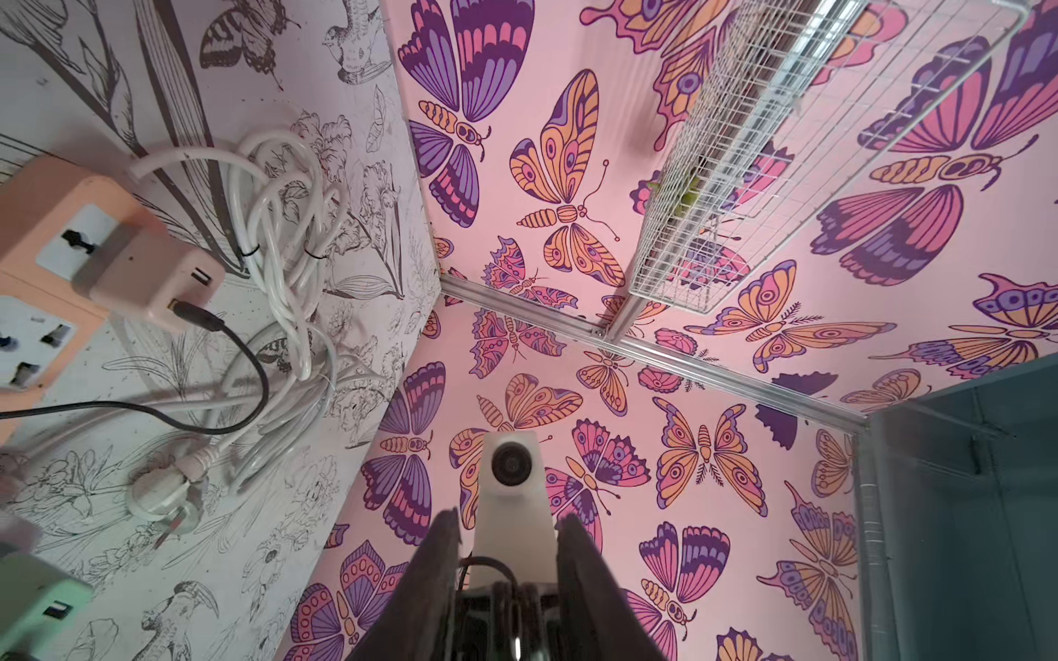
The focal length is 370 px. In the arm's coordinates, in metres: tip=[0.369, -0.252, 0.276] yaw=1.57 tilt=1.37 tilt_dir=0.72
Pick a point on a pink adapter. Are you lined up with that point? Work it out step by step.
Pink adapter: at (155, 287)
Spot straight below the gripper: left of the image
Gap right in the image ≈ 0.033 m
Gap up in the image ≈ -0.062 m
Image right, in the arm's axes = (cos(yaw), sin(yaw)) = (cos(1.57), sin(1.57)) = (0.001, 1.000)
Image up, in the arm's axes = (-sin(yaw), cos(yaw)) = (-1.000, 0.001)
Move = gap right × image right + gap up × image up = 0.033 × (0.001, 1.000) + (-0.062) × (-1.000, 0.001) = (0.062, 0.033) m
New position = tip + move = (0.369, -0.252) + (0.062, 0.033) = (0.431, -0.219) m
Distance to move = √(0.062² + 0.033²) = 0.070 m
Lined up (within 0.02 m)? 0.070 ≥ 0.02, so no
